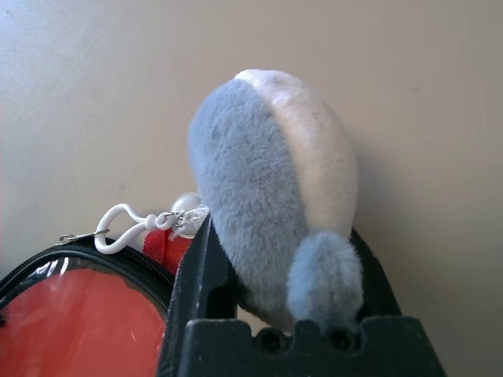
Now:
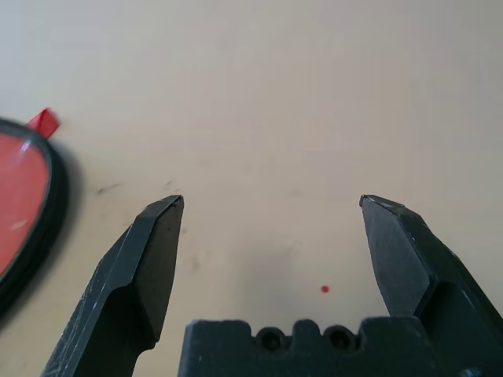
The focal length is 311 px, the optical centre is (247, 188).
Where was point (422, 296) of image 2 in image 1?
on the gripper
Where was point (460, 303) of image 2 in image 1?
on the gripper
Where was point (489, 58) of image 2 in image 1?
out of view
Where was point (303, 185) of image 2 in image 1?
out of view
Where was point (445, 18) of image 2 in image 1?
out of view
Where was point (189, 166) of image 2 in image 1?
out of view
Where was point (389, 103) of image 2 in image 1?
out of view
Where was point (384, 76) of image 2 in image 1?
out of view
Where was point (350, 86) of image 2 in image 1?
out of view
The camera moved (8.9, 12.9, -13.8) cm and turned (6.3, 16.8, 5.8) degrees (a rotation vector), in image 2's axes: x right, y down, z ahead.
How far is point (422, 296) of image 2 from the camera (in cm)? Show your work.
Match in image 1: it moves with the camera, so can't triangulate
Depth ≈ 7.8 cm
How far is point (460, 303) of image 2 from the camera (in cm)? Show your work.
Match in image 1: it moves with the camera, so can't triangulate
Depth ≈ 7.2 cm
